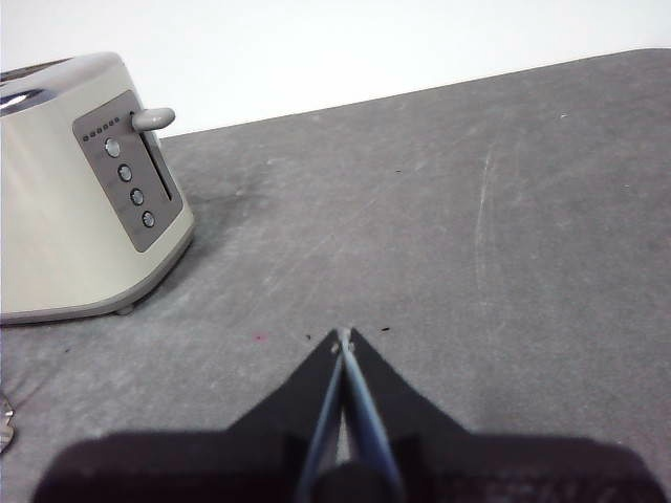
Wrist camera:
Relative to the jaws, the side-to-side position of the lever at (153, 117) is 5.7 inches to the left.
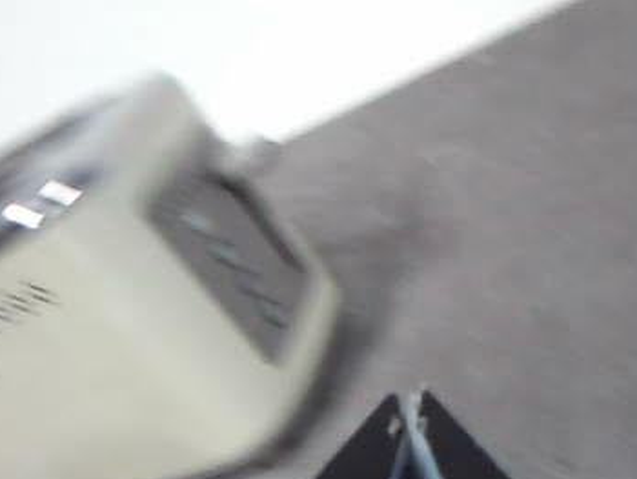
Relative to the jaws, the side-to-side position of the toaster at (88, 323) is 5.7 inches to the left.
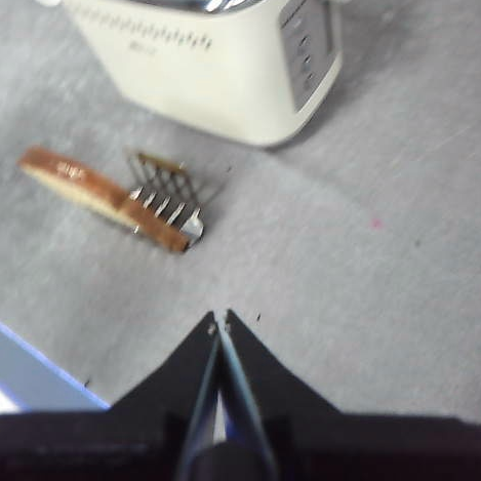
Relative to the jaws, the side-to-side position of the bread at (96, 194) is 3.6 inches to the left.
